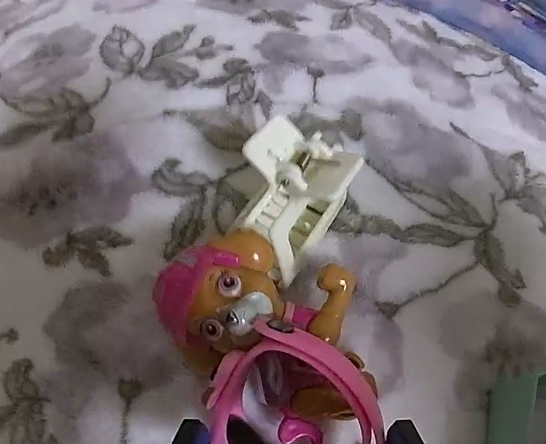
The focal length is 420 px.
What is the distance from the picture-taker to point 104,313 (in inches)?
5.85

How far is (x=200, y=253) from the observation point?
130mm

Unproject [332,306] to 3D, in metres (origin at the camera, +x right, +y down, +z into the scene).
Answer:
(0.019, 0.027, 0.132)

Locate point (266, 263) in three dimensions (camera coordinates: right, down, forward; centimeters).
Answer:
(-0.2, 1.3, 13.6)

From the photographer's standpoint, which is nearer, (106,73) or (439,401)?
(439,401)

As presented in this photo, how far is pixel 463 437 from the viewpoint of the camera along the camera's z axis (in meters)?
0.140

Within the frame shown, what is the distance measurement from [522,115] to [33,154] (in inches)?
11.31

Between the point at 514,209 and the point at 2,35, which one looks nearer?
the point at 514,209

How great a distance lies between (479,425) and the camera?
0.470ft

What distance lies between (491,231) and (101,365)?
7.39 inches

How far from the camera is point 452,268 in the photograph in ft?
0.570

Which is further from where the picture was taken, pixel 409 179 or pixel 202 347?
pixel 409 179

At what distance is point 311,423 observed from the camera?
126 millimetres

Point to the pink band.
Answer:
(297, 435)

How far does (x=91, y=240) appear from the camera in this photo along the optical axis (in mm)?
163

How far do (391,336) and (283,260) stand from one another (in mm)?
54

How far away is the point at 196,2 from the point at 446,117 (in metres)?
0.176

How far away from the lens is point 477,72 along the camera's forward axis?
26.3cm
